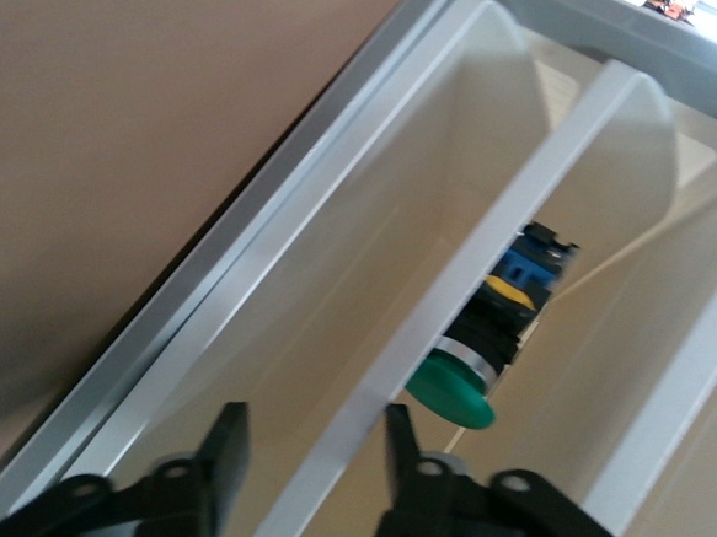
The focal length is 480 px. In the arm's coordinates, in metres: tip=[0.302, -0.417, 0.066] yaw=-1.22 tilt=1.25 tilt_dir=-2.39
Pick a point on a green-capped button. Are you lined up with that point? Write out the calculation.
Green-capped button: pixel (453, 392)
Spot straight below the gripper: (222, 345)
Offset right in the picture ≈ 0.043 m
Offset up in the picture ≈ -0.017 m
Picture right, in the arm's axes = (cos(yaw), sin(yaw)) = (cos(-1.22), sin(-1.22)) = (0.344, -0.939)
Picture up, in the arm's axes = (-sin(yaw), cos(yaw)) = (0.939, 0.344)
Move = offset right × picture right + offset up × picture up = 0.043 × (0.344, -0.939) + (-0.017) × (0.939, 0.344) = (-0.001, -0.046) m
Target = tip + move = (0.302, -0.417) + (-0.001, -0.046) = (0.301, -0.463) m
Length of the move = √((-0.001)² + (-0.046)²) = 0.046 m
Lined up (within 0.02 m)? 0.046 ≥ 0.02, so no
